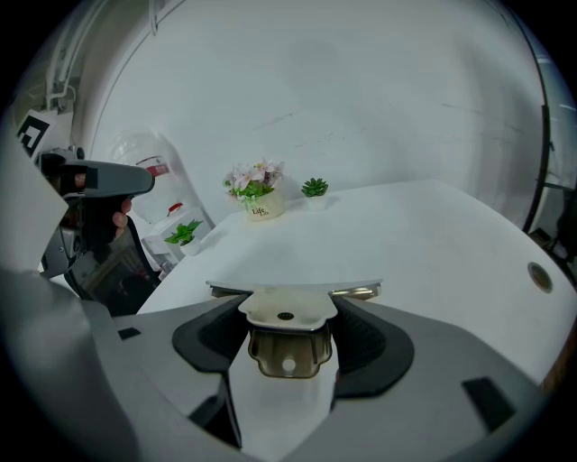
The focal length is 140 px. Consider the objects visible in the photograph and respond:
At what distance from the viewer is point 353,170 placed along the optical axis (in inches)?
18.64

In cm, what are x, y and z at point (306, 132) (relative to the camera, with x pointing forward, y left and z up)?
(43.5, -6.0, 35.4)

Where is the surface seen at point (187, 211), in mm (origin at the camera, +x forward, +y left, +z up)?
(624, 553, 93)

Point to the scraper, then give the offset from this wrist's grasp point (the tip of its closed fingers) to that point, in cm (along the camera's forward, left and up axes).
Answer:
[294, 290], offset (0.4, -1.0, 0.1)

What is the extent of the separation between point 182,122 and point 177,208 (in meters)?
0.44

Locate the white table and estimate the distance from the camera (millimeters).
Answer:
[406,235], 205 millimeters

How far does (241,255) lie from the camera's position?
0.957ft

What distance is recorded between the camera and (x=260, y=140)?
47.5cm

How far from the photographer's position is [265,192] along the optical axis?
38.9 cm

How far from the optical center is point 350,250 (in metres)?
0.22

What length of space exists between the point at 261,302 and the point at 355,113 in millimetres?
595

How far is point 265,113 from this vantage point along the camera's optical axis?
1.373ft

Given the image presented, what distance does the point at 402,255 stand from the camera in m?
0.17

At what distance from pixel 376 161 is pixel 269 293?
0.57 m

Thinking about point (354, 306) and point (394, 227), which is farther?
point (394, 227)

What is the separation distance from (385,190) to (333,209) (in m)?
0.20

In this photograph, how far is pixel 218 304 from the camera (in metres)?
0.08

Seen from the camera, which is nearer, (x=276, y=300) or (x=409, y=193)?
(x=276, y=300)

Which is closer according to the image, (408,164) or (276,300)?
(276,300)
